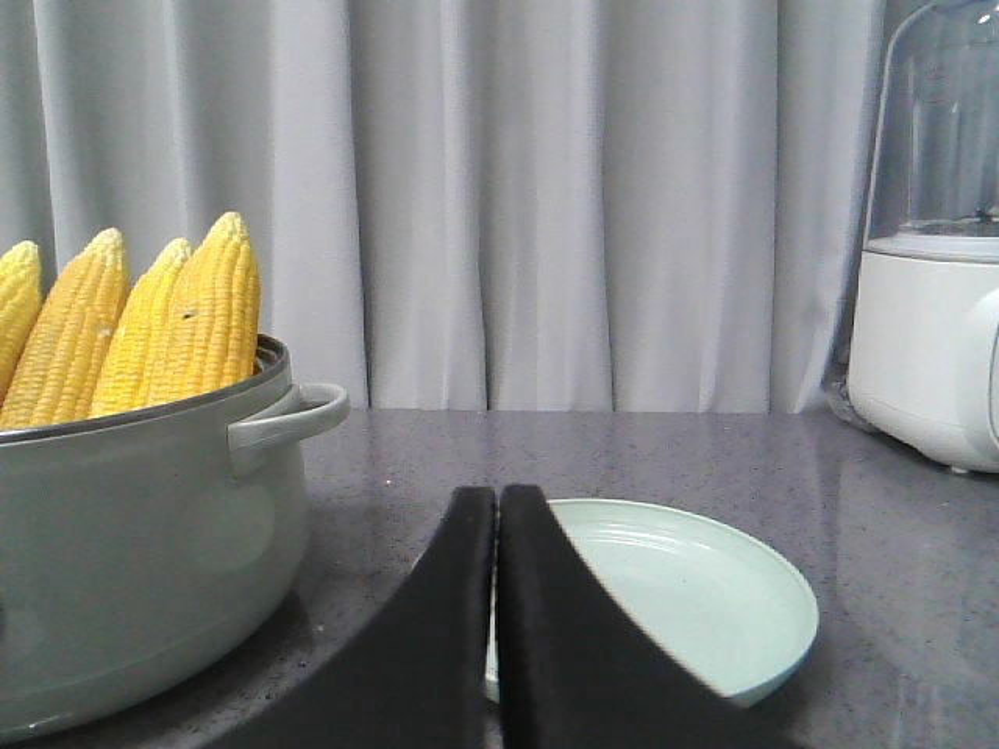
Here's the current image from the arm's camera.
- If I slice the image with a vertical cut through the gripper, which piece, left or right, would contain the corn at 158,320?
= left
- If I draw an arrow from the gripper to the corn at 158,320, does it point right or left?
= left
